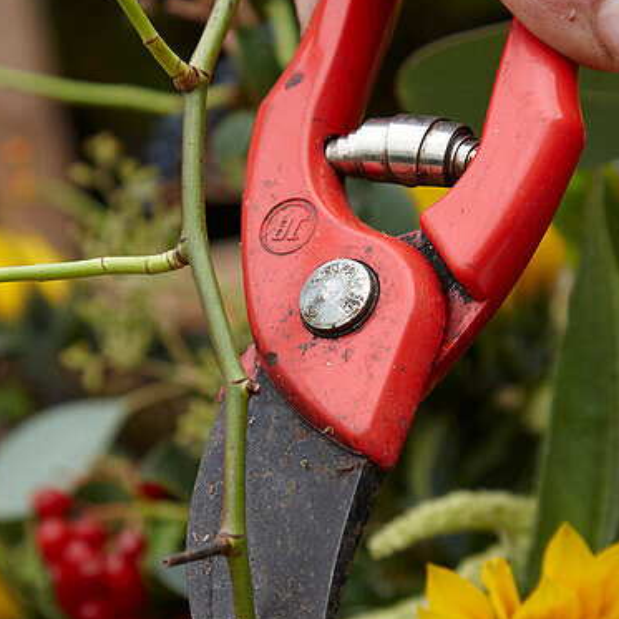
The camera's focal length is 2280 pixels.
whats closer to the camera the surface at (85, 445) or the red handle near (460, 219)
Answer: the red handle near (460, 219)
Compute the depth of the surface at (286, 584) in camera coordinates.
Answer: about 43.1 centimetres
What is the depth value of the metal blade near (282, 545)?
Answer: about 43.5 centimetres
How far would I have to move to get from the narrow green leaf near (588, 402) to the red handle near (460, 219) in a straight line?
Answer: about 6.7 centimetres
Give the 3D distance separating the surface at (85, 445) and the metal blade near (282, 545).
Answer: about 18.3 centimetres
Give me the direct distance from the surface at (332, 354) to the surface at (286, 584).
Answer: about 4.7 centimetres
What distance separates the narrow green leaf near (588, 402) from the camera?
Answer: about 49.4 centimetres
